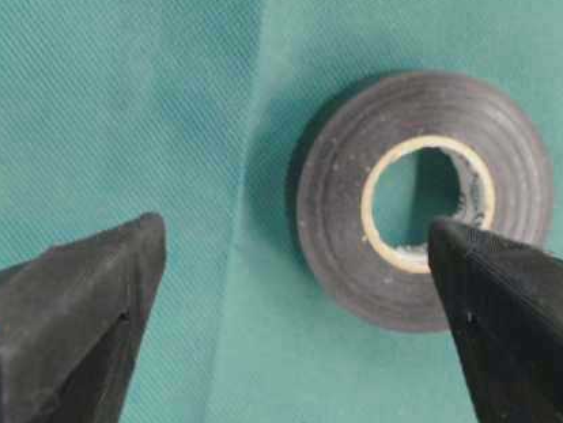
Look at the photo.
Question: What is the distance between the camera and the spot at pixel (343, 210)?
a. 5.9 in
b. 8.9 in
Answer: b. 8.9 in

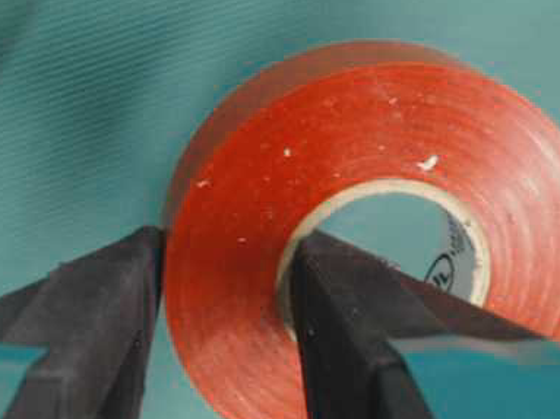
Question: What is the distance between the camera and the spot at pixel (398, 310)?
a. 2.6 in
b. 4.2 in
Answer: b. 4.2 in

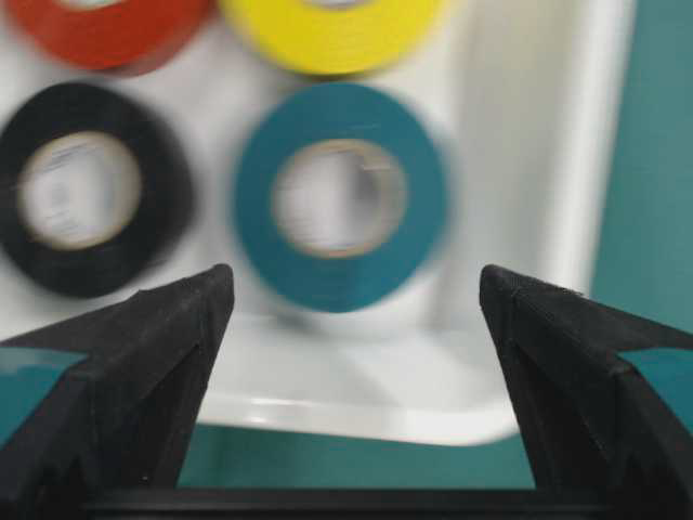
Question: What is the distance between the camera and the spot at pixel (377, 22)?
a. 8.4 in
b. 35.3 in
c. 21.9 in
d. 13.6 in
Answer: a. 8.4 in

